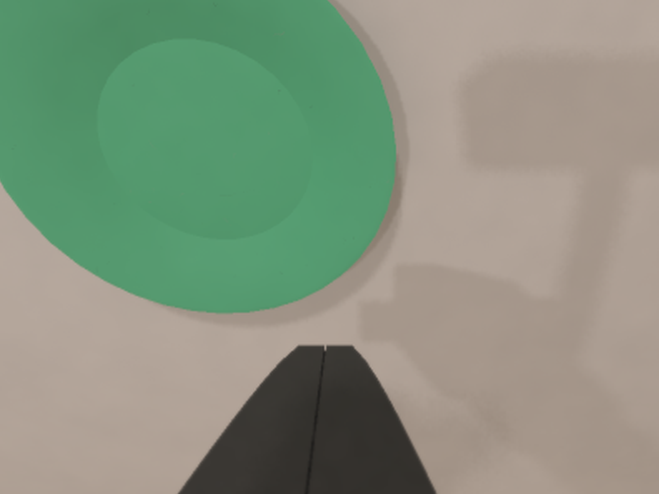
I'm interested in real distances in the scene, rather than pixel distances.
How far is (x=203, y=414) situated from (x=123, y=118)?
22.5 cm

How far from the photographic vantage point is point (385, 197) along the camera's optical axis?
0.613 feet

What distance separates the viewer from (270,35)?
0.529 ft

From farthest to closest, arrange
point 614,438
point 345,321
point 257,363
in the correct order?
1. point 614,438
2. point 257,363
3. point 345,321

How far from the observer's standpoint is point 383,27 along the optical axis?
16.7 cm

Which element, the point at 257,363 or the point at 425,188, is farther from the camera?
the point at 257,363

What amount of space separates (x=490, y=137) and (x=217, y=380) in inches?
9.25

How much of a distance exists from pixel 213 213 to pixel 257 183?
0.094 feet

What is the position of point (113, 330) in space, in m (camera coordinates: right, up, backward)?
(-0.133, -0.052, -0.267)

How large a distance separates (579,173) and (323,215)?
13.0 centimetres

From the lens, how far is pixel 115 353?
0.917 feet

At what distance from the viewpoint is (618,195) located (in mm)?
209

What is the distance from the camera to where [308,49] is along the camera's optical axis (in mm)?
160

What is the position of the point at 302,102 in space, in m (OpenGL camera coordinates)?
(-0.011, 0.062, -0.180)

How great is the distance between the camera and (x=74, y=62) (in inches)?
6.66

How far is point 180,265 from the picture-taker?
0.731 ft

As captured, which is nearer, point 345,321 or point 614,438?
point 345,321

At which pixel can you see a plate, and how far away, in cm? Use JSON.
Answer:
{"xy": [182, 117], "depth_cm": 18.6}
